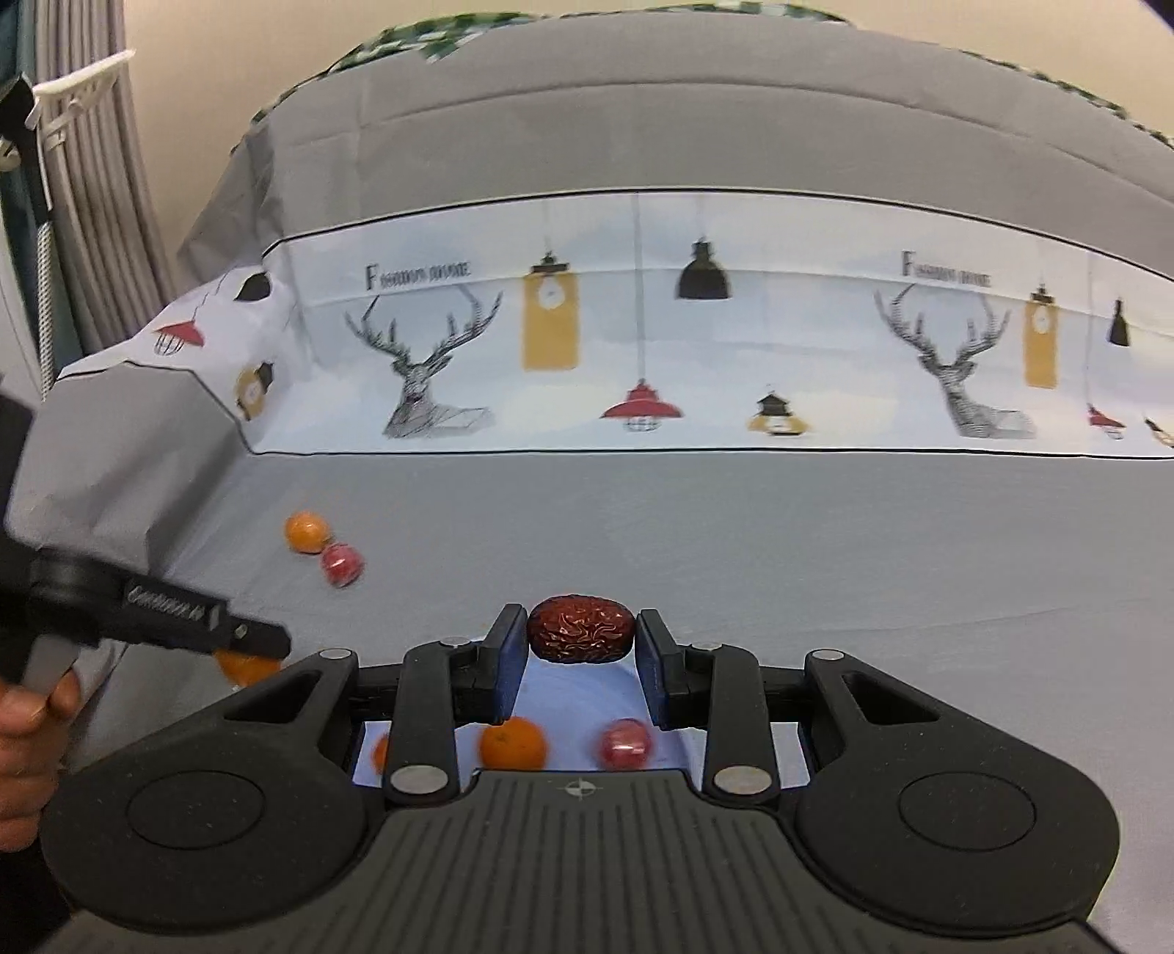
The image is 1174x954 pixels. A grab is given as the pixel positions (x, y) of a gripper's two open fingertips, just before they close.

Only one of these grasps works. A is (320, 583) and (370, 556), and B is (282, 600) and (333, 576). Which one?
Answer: A

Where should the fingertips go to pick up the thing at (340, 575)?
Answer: [[305, 586], [385, 554]]

